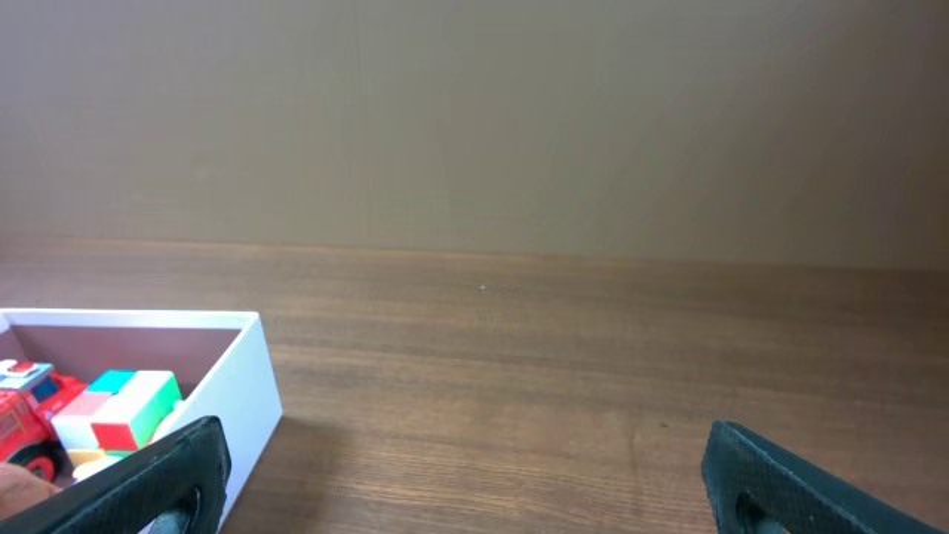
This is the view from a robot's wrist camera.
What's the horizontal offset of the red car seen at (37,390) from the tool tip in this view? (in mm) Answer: Left 277 mm
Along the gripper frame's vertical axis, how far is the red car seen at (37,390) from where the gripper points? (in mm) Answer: Down 128 mm
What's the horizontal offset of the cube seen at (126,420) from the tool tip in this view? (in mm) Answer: Left 213 mm
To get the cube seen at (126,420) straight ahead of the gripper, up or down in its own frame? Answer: Down
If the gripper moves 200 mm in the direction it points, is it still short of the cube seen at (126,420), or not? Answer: No
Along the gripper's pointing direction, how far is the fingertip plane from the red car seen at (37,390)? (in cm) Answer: 17.0 cm
